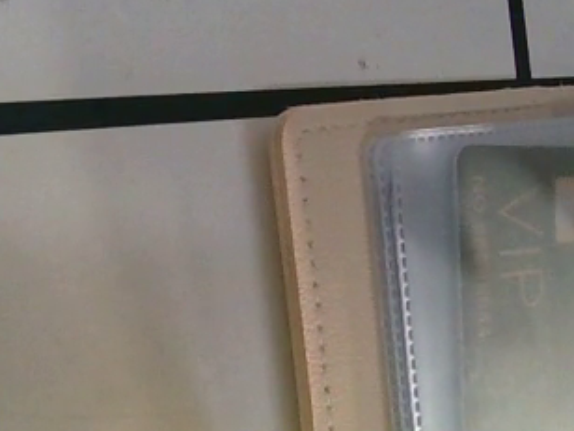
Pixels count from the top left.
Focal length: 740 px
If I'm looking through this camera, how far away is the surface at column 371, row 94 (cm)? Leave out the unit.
12

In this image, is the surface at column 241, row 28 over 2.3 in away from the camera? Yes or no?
yes

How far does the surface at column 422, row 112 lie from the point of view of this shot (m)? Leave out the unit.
0.12

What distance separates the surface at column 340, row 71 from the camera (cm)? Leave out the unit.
11

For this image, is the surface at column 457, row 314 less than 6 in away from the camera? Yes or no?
yes

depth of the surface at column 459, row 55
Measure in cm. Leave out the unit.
13

